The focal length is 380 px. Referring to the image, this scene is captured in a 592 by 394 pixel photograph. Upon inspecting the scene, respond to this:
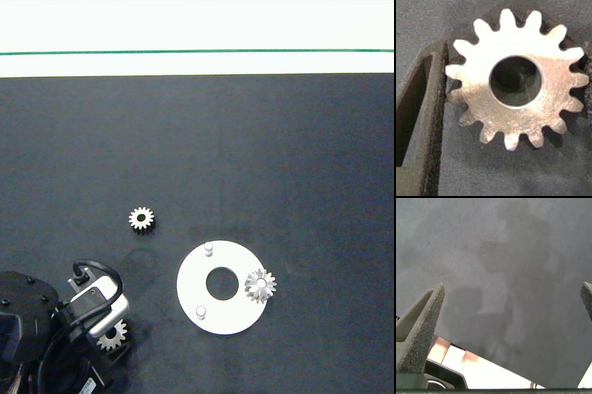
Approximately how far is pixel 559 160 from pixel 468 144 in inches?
1.33

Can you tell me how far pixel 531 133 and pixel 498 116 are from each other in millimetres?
11

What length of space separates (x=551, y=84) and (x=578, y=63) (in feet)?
0.054

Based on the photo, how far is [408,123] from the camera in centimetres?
9.3

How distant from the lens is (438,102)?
0.097 meters

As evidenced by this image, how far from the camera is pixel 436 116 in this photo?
0.295 feet

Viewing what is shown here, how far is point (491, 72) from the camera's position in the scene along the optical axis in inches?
4.68

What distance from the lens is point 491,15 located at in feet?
0.419

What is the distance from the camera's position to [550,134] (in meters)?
0.139

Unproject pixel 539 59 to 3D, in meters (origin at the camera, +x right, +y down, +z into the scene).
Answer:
(0.014, -0.012, 0.115)

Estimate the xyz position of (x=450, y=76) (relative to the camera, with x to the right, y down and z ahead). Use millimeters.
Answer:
(-13, -7, 115)

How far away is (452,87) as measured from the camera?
124 millimetres

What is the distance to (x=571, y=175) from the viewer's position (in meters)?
0.144

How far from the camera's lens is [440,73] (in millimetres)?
105

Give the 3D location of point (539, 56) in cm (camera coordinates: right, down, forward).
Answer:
(1.4, -1.3, 11.5)

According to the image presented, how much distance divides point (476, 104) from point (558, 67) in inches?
1.08
